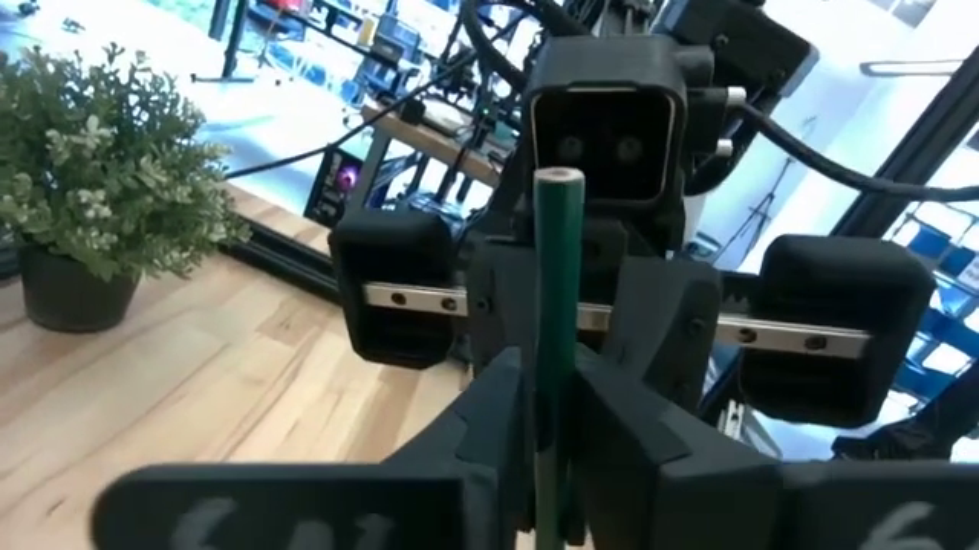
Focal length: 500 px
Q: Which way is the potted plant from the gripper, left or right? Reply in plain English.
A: My answer: left.
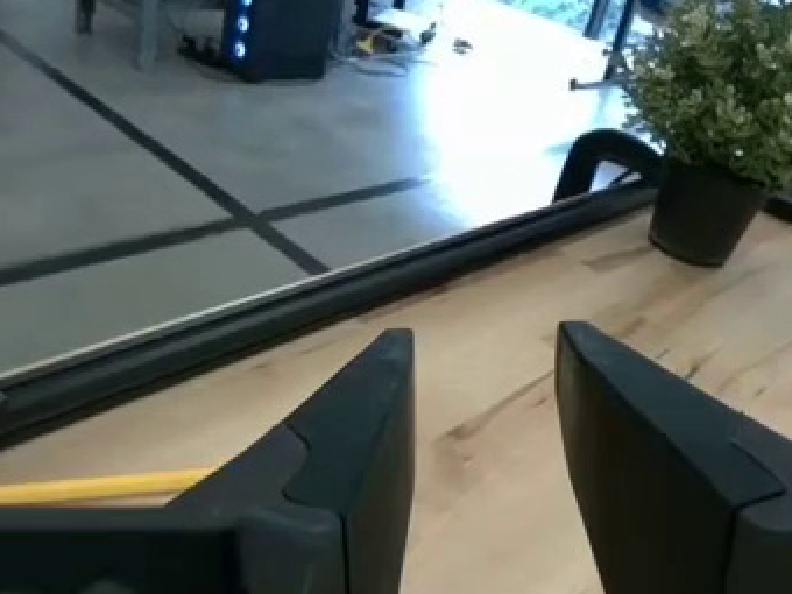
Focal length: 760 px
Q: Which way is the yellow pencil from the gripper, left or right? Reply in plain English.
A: My answer: left.
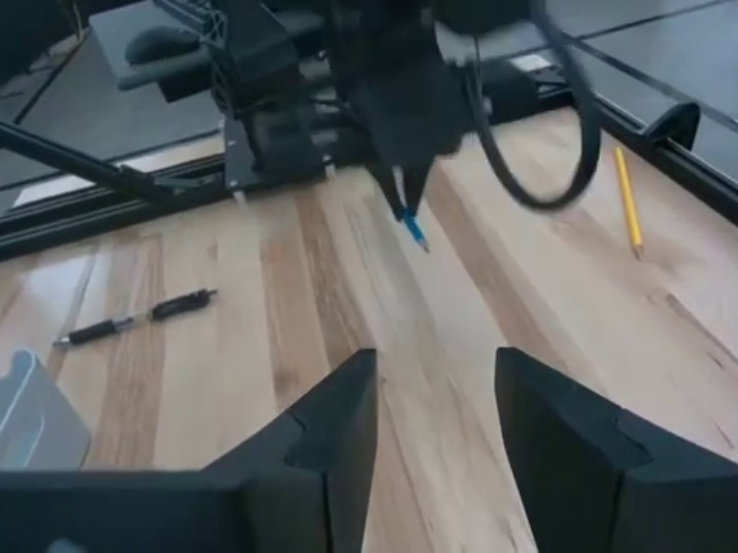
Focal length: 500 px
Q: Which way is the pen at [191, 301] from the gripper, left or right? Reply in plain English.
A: My answer: left.
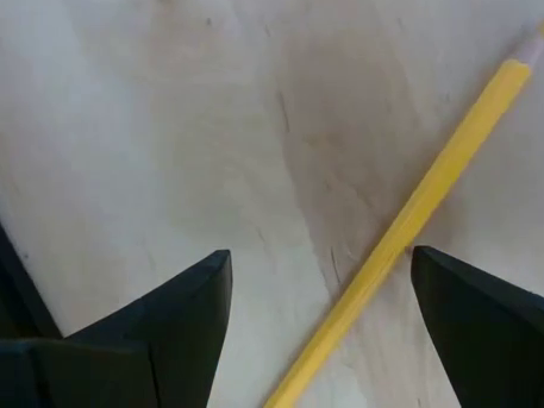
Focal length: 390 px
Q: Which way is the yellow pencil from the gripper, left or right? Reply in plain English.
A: My answer: right.
